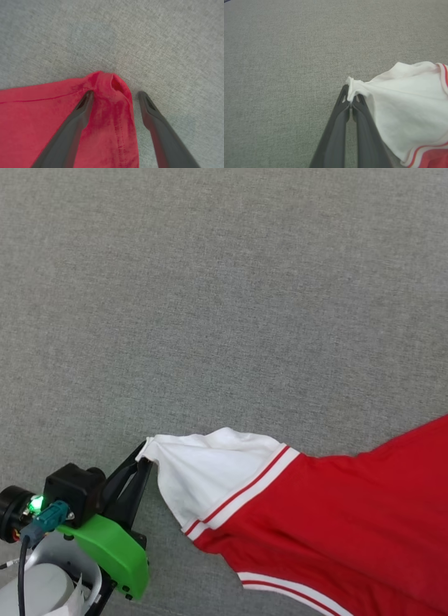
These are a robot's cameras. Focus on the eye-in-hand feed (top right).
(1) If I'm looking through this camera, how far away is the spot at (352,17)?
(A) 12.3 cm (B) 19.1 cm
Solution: B
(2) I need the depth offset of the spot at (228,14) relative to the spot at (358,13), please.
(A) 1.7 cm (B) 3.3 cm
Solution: B
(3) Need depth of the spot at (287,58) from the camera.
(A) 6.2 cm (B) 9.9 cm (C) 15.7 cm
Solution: C
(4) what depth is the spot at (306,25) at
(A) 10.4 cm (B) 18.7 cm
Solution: B
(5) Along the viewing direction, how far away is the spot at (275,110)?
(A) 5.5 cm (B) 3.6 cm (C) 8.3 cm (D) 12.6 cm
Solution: D
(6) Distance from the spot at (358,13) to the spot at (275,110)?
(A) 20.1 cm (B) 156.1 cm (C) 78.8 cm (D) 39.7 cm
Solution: A
